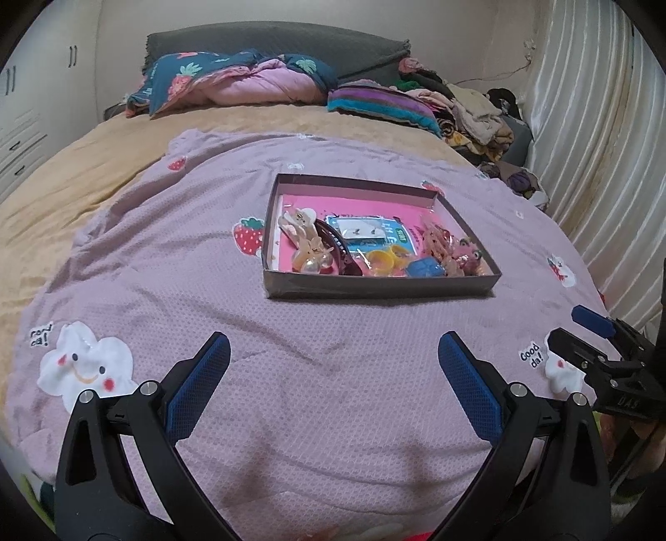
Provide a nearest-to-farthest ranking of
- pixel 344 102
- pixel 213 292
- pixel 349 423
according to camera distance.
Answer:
pixel 349 423
pixel 213 292
pixel 344 102

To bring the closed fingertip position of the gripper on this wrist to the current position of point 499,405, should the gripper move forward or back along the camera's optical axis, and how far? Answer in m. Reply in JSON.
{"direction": "back", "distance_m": 0.073}

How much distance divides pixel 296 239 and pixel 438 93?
173.5 centimetres

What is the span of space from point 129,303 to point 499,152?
2.19 metres

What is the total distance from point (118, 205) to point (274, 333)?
0.32 metres

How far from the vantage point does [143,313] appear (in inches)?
8.00

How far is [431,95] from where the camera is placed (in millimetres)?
1374

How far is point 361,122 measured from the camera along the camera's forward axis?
98.0 centimetres

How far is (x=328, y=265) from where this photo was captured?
0.28 meters

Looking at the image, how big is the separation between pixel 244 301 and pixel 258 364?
7.1 cm

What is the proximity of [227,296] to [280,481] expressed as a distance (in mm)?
182

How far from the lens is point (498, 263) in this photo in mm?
371

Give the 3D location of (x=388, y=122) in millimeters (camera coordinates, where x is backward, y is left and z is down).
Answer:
(-1110, -279, -709)

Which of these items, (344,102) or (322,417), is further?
(344,102)

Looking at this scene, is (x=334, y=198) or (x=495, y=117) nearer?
(x=334, y=198)

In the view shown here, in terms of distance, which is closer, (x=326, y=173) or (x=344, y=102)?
(x=326, y=173)

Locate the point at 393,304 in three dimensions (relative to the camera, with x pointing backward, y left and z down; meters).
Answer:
(-0.277, -0.067, 0.043)

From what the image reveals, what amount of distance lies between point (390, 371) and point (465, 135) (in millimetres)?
1864

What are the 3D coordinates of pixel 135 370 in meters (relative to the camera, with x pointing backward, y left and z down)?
(-0.168, 0.180, 0.096)

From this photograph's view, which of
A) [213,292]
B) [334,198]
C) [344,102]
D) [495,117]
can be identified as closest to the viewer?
[213,292]

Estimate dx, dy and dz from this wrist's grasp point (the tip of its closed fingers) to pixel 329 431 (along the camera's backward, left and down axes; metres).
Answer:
(-0.038, 0.002, 0.094)

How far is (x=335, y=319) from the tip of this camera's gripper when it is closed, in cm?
11.9

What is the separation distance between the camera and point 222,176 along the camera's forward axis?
15.82 inches

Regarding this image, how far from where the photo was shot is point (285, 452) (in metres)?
0.15

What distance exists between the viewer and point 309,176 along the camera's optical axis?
406 millimetres

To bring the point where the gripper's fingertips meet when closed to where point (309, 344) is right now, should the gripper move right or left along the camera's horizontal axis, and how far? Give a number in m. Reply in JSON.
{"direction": "left", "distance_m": 0.021}

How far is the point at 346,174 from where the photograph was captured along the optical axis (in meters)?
0.49
